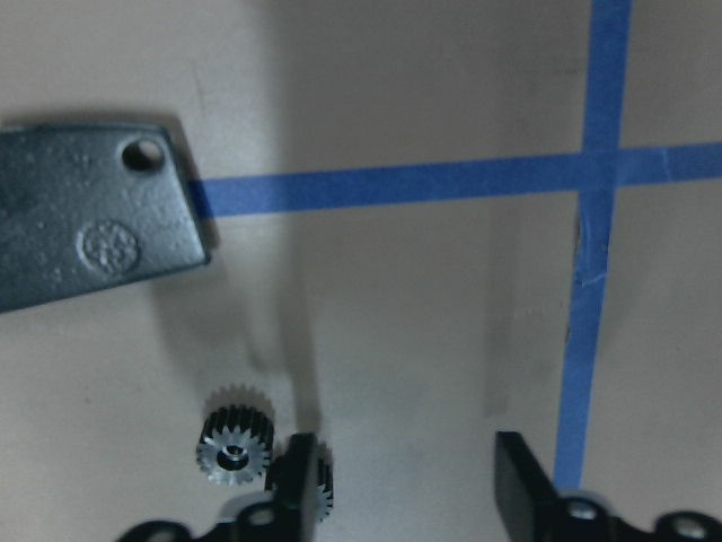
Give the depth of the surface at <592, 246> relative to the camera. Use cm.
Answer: The surface at <592, 246> sits about 14.9 centimeters away.
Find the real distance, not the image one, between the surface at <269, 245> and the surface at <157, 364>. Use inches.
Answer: Just about 1.9 inches.
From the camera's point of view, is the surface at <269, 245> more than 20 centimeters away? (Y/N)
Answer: N.
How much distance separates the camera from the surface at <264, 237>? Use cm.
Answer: Approximately 13.9 centimeters.
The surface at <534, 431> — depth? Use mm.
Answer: About 171 millimeters from the camera.
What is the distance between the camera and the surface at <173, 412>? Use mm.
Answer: 157 millimeters or so.
